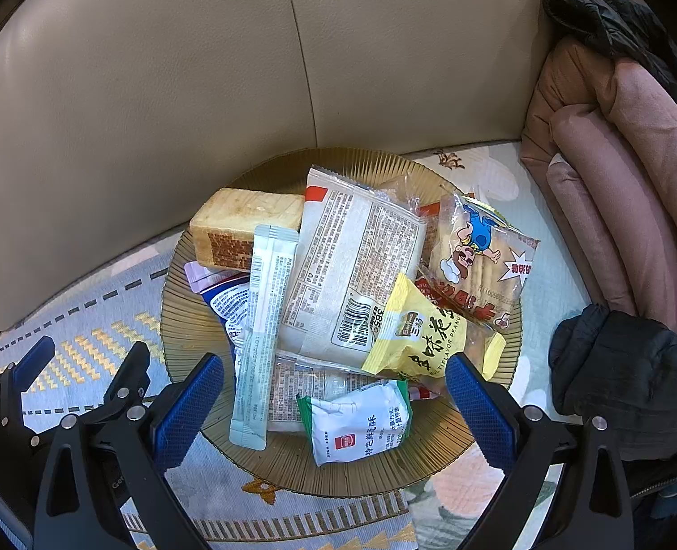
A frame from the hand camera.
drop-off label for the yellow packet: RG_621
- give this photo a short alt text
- packaged snacks in a round ribbed dish
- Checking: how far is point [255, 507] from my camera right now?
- 0.19 metres
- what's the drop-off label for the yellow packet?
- the drop-off label for the yellow packet is RG_621.
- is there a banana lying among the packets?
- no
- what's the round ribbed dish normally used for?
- holding or serving food
